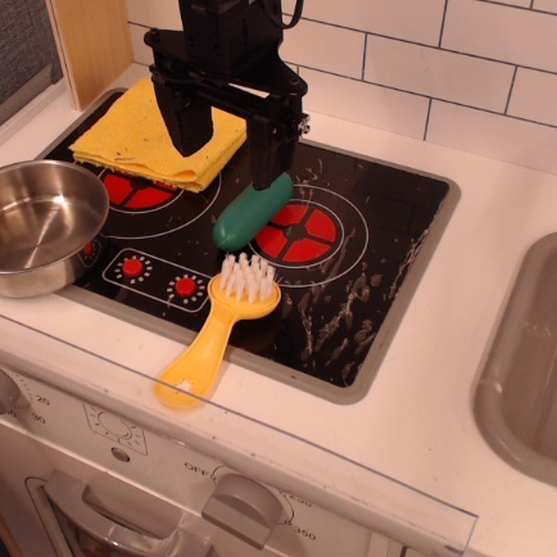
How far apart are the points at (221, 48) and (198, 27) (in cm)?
1.5
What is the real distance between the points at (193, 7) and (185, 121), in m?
0.080
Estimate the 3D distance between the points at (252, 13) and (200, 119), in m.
0.084
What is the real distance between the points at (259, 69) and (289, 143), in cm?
4.7
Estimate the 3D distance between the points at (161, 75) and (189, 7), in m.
0.055
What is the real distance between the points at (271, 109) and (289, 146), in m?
0.037
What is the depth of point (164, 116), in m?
0.431
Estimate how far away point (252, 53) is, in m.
0.389
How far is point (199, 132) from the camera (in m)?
0.447
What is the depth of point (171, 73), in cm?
41.4
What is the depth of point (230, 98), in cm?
40.0
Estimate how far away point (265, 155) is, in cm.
39.5
